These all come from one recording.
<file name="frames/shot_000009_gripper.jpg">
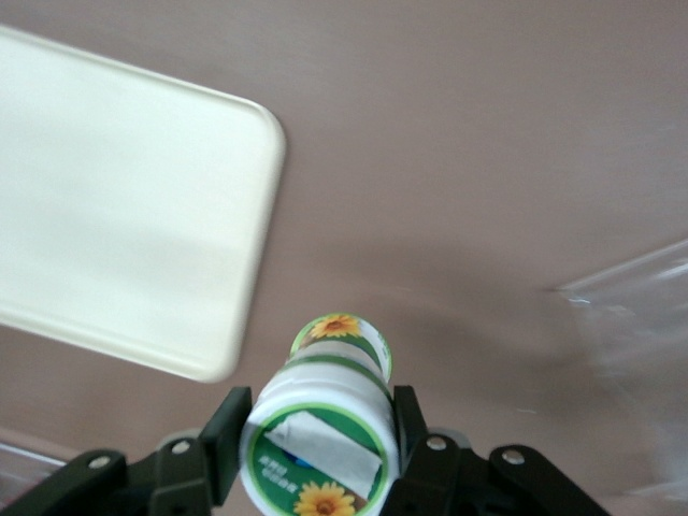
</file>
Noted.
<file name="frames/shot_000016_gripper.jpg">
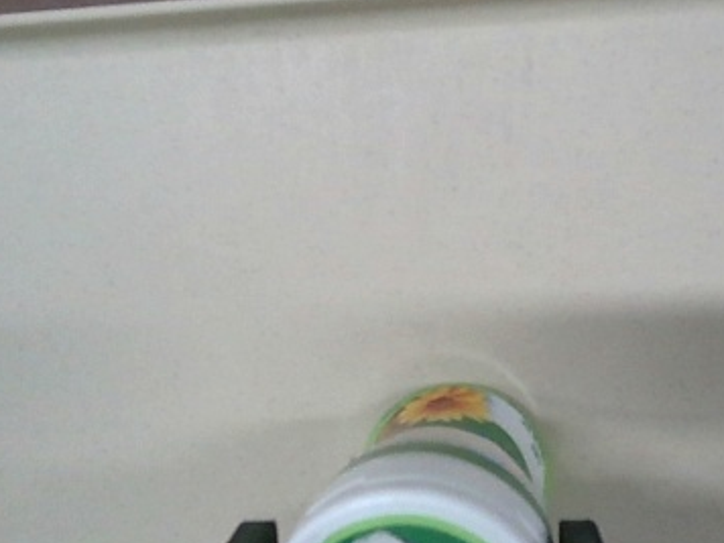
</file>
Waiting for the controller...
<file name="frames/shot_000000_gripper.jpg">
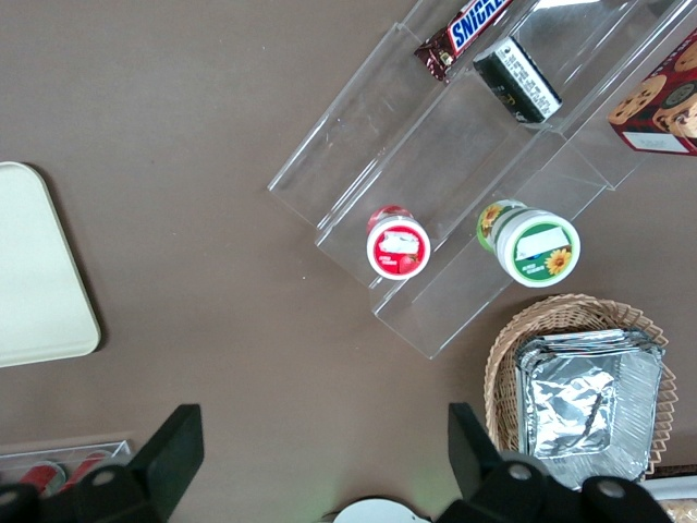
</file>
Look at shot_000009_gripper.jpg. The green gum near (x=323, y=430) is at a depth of 132 millimeters.
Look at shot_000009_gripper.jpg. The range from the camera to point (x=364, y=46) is 333 millimeters.
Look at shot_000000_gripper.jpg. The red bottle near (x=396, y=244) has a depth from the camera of 363 millimeters.
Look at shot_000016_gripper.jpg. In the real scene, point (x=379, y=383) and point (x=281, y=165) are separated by 66 millimeters, point to point.
